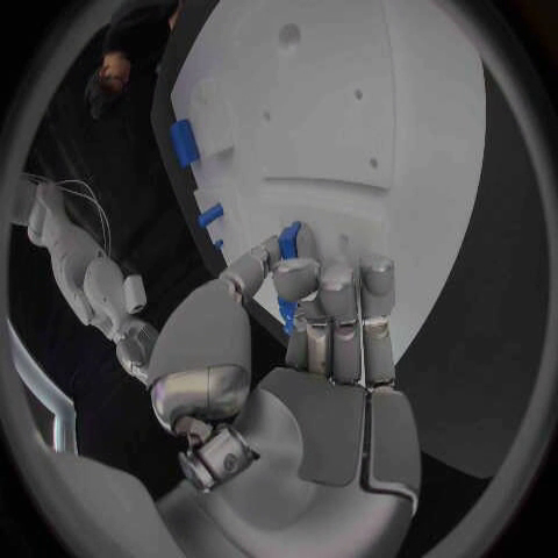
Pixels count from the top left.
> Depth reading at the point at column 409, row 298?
10.0cm
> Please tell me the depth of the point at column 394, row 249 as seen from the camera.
9.3cm
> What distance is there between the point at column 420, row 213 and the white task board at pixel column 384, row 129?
4.4cm
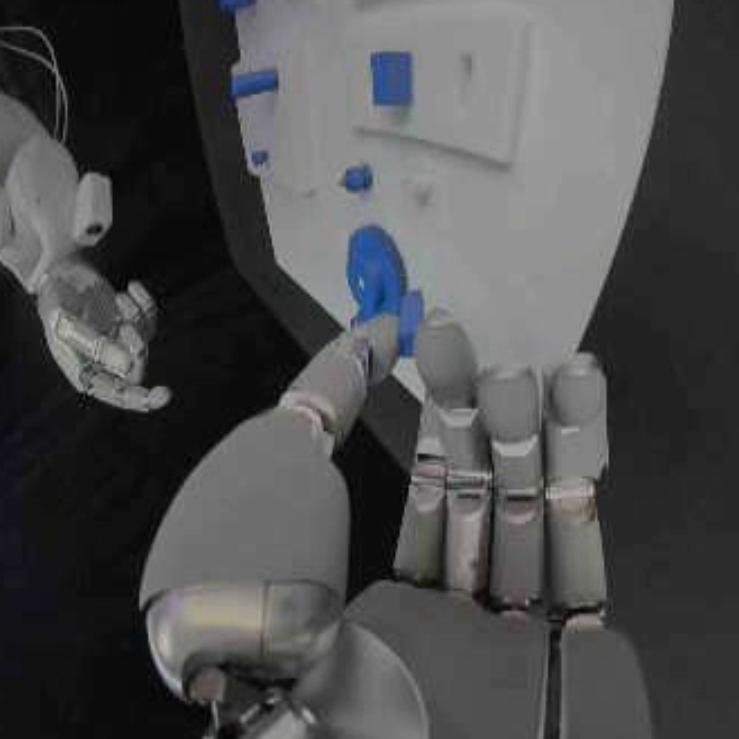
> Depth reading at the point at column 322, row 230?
27.8cm
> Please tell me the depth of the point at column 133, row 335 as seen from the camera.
25.3cm
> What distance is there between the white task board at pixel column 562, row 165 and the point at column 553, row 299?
5.1cm
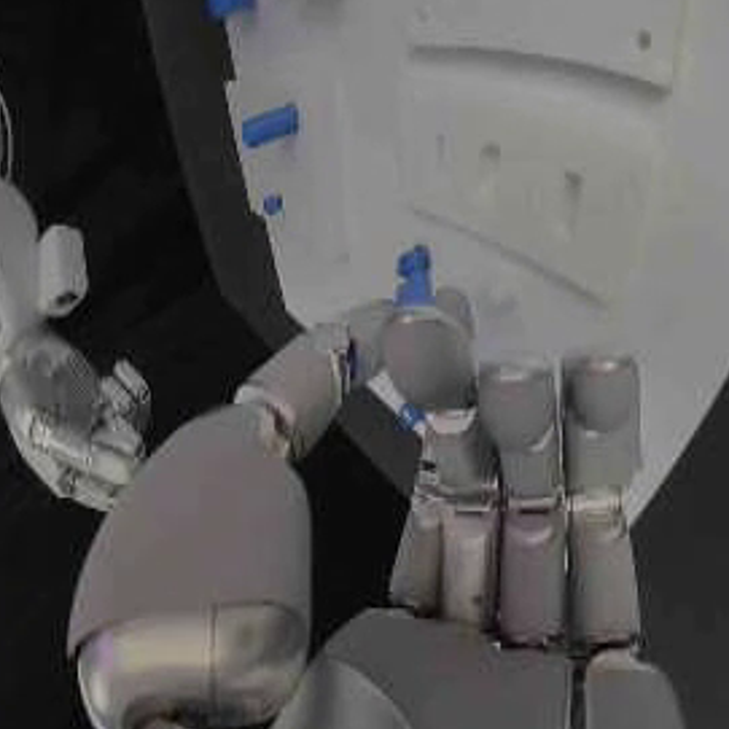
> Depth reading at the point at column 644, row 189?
9.4cm
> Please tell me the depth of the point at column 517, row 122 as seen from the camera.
12.0cm
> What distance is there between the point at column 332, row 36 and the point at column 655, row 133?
17.2cm
